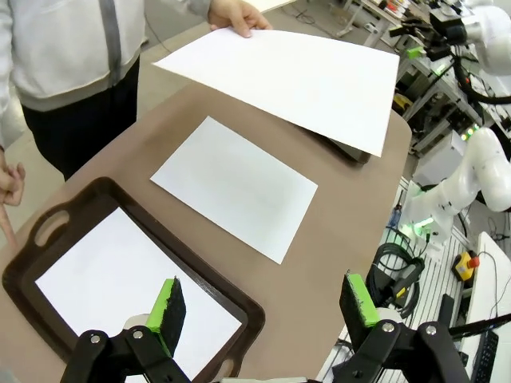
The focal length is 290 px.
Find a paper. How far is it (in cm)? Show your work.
Location: (247, 191)
Opposite edges: (178, 148), (299, 225)
Apparent size = sqrt((299 - 178)**2 + (225 - 148)**2) = 143 px
Actual size ~ 29.9 cm
Depth = focal length * actual size / apparent size = 290 * 29.9 / 143 = 60.6 cm
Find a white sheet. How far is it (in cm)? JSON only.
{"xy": [107, 281], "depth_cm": 42.0}
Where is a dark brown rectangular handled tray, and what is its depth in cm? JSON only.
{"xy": [101, 197], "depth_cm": 47.5}
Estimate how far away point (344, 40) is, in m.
3.103
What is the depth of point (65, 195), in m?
0.452
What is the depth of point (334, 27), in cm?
320.8
